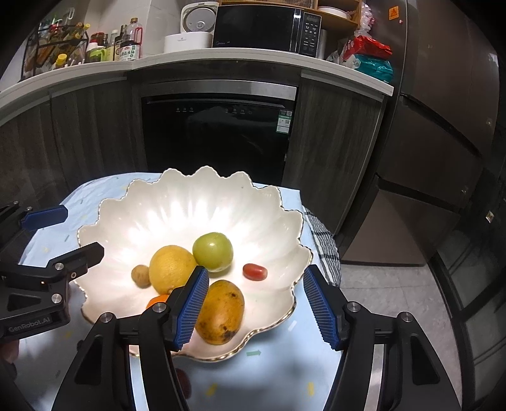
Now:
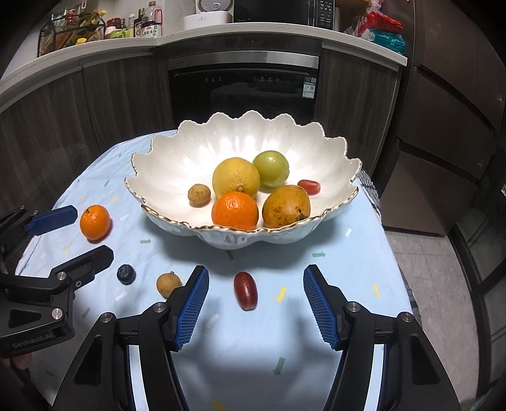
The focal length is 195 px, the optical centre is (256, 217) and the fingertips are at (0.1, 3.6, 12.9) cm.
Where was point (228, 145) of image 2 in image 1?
[179, 210]
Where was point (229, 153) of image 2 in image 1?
[180, 219]
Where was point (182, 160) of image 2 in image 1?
[129, 229]
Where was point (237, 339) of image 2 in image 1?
out of view
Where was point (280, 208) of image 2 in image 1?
[205, 323]
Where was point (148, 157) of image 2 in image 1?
[94, 228]
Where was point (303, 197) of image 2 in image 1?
[233, 308]
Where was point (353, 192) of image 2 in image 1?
[292, 306]
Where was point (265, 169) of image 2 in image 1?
[204, 258]
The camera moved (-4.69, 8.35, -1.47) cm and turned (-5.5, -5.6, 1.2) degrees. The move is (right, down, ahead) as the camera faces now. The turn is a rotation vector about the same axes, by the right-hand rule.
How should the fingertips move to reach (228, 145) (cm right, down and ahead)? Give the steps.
Same point in image 1: (179, 210)
Lens distortion: too large to triangulate
Estimated depth ~ 32.4 cm
Right of the camera ~ -4.8 cm
Down from the camera ~ -12.6 cm
From the fingertips = (right, down, depth) - fingertips = (-4.8, -12.6, 32.4) - (0.1, 3.6, 12.9) = (-4.9, -16.2, 19.5) cm
Would closing now pinch that exact spot? no
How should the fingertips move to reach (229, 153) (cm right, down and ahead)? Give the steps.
Same point in image 1: (180, 219)
Lens distortion: small
Corrected for the turn = (180, 219) rotated by (5.5, 5.6, -1.2) degrees = (201, 202)
Disparity in y = 202 - 153 = 49 px
Pixels from centre = 202 - 217 = -15 px
Depth = (focal length * move down - pixels from centre * move ahead) / disparity = (195 * 8.35 - (-15) * (-1.47)) / 49 = (1628.25 - 22.05) / 49 = 1606.2 / 49 = 32.8 cm
Right of the camera ~ -4.6 cm
Down from the camera ~ -11.3 cm
From the fingertips = (right, down, depth) - fingertips = (-4.6, -11.3, 32.8) - (0.1, 3.6, 12.9) = (-4.7, -14.9, 19.9) cm
Would closing now pinch that exact spot? no
